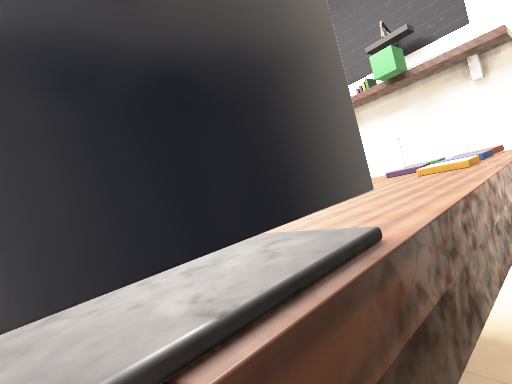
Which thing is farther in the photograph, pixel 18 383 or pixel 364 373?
pixel 364 373

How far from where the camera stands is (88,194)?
118 mm

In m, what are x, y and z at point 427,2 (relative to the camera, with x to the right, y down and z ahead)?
(1.243, -1.373, 2.005)

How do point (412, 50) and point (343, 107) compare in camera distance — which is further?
point (412, 50)

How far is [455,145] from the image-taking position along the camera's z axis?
2.061 m

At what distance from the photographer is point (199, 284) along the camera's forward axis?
0.733 ft

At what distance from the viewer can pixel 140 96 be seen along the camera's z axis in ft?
0.456

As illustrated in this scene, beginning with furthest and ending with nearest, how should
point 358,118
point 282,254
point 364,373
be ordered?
point 358,118 > point 282,254 > point 364,373

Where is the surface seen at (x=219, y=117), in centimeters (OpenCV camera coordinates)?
(-2.2, -4.5, 16.7)

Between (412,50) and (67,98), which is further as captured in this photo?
(412,50)

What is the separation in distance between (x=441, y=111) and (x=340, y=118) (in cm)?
232.6

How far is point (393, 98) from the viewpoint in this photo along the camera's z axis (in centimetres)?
232.1

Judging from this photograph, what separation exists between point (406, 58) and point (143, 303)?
260.5 centimetres

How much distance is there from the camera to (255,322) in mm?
166

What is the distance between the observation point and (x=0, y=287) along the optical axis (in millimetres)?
97

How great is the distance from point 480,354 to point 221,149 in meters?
1.486

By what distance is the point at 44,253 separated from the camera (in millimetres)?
106

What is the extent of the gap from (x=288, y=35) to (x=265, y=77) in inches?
2.10

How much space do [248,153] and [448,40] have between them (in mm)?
2483

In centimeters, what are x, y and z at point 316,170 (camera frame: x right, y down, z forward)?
(4.7, -1.7, 21.7)

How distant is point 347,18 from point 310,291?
288.8cm

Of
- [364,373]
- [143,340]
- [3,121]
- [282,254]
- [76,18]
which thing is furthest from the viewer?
[282,254]

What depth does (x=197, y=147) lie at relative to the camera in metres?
0.155
